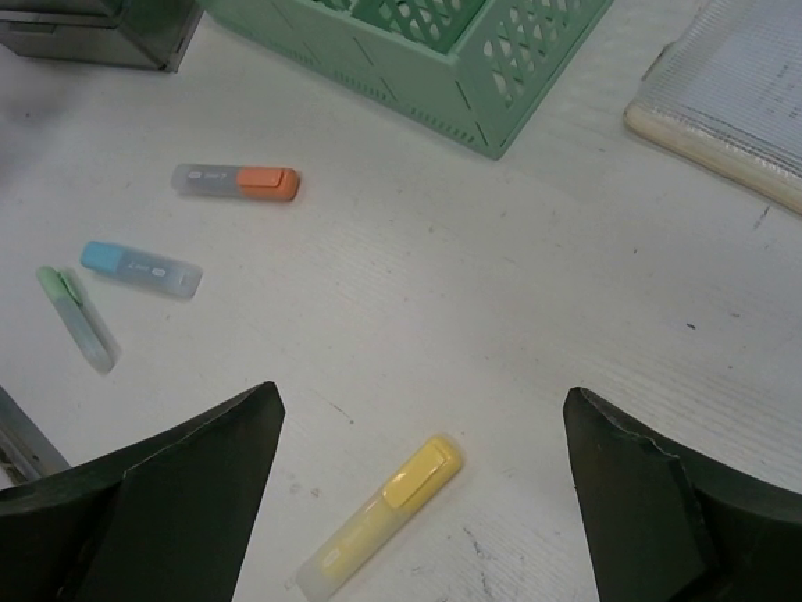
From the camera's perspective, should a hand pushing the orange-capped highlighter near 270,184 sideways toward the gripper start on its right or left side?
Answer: left
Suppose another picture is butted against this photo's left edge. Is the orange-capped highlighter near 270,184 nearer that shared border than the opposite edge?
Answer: yes
